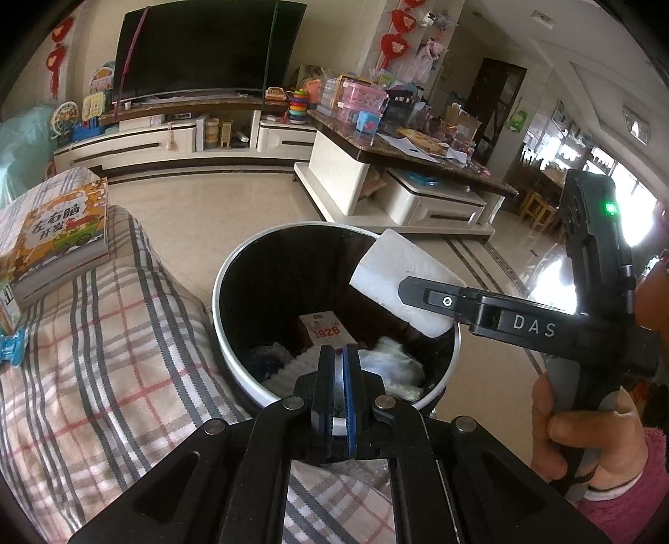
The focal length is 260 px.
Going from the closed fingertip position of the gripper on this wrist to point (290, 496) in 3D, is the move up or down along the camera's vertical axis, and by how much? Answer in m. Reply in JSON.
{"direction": "down", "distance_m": 0.082}

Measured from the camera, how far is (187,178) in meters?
1.25

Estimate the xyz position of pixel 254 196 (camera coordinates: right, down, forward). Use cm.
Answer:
(-45.3, -48.1, 126.4)

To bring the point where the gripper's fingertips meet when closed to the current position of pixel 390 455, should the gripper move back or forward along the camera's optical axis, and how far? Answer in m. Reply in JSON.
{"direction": "back", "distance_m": 0.068}

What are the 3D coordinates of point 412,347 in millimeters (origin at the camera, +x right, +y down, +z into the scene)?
(72, 60, 246)

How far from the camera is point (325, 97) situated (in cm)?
106.1

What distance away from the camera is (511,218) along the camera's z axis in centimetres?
245.8

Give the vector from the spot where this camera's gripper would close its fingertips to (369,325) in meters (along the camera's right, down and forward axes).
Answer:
(0.036, 0.011, 0.176)

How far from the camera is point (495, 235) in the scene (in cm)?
182.9

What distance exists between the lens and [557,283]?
1.72 metres

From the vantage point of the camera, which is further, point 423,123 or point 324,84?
point 423,123

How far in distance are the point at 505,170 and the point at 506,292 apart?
2640mm

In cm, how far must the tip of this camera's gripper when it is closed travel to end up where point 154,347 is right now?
12.3

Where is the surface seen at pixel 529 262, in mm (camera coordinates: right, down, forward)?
(1609, -212, 1744)

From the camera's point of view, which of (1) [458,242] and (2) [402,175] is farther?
(1) [458,242]

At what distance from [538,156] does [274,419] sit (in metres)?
4.54

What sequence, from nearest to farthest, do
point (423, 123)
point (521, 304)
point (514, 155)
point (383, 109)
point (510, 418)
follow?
point (521, 304)
point (510, 418)
point (383, 109)
point (423, 123)
point (514, 155)

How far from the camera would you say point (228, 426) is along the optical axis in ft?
0.21

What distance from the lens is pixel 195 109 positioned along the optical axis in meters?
1.07

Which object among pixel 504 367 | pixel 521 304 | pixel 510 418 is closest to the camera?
pixel 521 304

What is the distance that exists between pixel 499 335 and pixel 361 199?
3.698ft

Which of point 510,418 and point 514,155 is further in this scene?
point 514,155

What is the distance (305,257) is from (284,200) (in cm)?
115.3

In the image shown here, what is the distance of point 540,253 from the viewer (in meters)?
2.05

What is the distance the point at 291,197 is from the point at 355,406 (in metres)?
1.40

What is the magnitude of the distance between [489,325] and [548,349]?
31mm

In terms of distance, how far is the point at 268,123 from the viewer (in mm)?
1287
